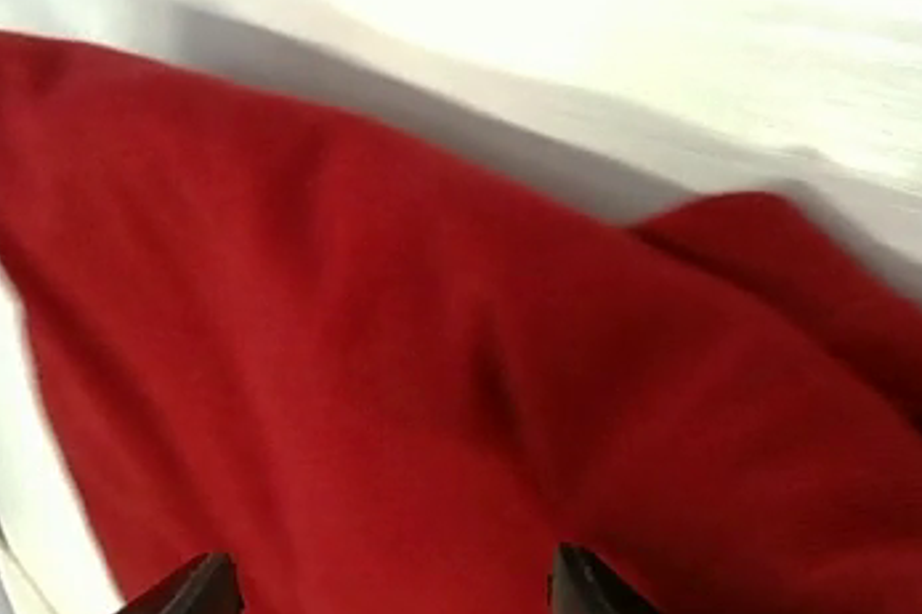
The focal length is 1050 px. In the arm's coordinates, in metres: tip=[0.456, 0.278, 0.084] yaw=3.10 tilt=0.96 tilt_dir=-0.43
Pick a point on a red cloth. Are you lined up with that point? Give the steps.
Red cloth: pixel (338, 360)
Where the gripper would land if lowered vertically: (523, 505)
Gap right in the image ~ -0.038 m
Gap up in the image ~ 0.013 m
Image right, in the arm's axes = (cos(yaw), sin(yaw)) = (cos(3.10), sin(3.10)) = (-0.999, 0.042)
Image up, in the arm's axes = (-sin(yaw), cos(yaw)) = (-0.042, -0.999)
Move = gap right * image right + gap up * image up = -0.038 * (-0.999, 0.042) + 0.013 * (-0.042, -0.999) = (0.037, -0.015) m
New position = tip + move = (0.456, 0.278) + (0.037, -0.015) = (0.493, 0.263) m
Length of the move = sqrt(0.037**2 + (-0.015)**2) = 0.040 m
Lined up (within 0.02 m)? 0.040 >= 0.02, so no
